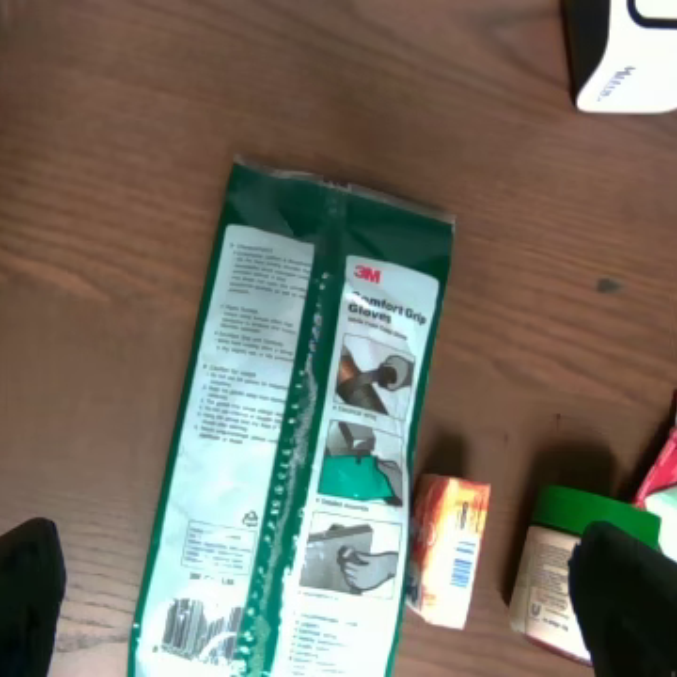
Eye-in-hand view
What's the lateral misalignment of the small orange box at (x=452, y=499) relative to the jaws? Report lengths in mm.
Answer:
Right by 74mm
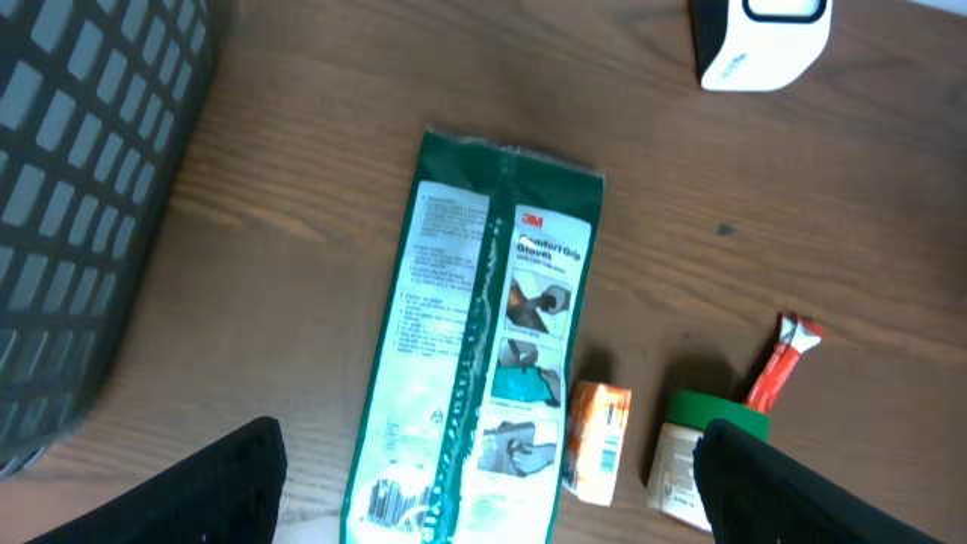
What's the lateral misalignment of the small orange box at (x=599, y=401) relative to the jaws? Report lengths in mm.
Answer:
Right by 74mm
